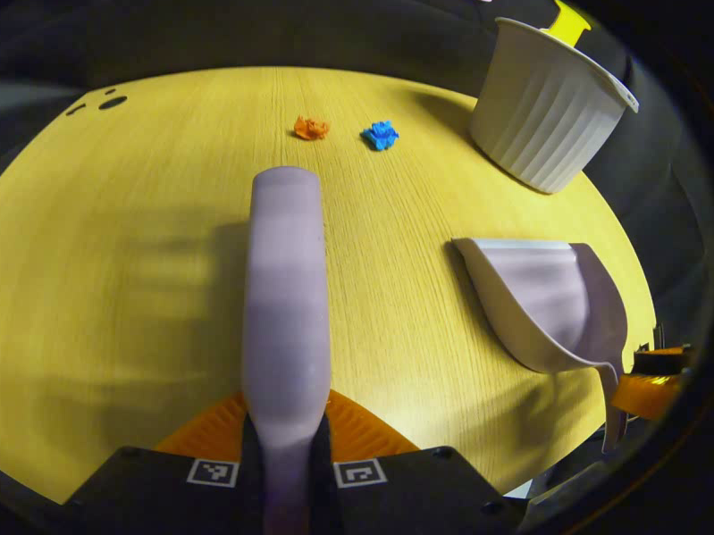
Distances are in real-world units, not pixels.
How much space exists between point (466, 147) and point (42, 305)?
51.6 cm

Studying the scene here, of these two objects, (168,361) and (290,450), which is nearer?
(290,450)

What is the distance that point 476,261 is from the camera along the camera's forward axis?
212mm

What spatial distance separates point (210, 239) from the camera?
18.4cm

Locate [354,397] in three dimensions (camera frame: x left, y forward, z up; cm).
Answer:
(-0.3, 15.6, -8.8)

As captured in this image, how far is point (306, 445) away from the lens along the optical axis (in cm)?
9.4

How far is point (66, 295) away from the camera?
0.410 ft

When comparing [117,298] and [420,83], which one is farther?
[420,83]

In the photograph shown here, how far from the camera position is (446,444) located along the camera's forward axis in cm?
15.0

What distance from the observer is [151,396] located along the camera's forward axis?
118mm

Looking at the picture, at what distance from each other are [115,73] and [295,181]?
58.5 centimetres

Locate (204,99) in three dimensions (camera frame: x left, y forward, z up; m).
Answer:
(0.199, 0.297, 0.276)

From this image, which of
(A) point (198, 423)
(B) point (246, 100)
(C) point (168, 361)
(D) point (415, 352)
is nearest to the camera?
(A) point (198, 423)

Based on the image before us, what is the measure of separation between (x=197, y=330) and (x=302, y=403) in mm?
92

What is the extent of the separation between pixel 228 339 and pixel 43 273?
17.8 centimetres

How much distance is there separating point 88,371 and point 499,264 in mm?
308

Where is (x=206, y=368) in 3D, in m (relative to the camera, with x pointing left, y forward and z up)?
(0.083, 0.139, -0.068)

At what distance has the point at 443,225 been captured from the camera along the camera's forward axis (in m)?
0.25

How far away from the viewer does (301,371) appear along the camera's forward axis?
0.10 meters

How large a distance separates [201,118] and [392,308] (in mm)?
325

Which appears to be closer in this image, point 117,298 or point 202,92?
point 117,298

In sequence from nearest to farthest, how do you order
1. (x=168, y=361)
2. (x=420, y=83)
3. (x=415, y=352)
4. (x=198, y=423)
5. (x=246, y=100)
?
(x=198, y=423) < (x=168, y=361) < (x=415, y=352) < (x=246, y=100) < (x=420, y=83)

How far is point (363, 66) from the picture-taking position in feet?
1.45
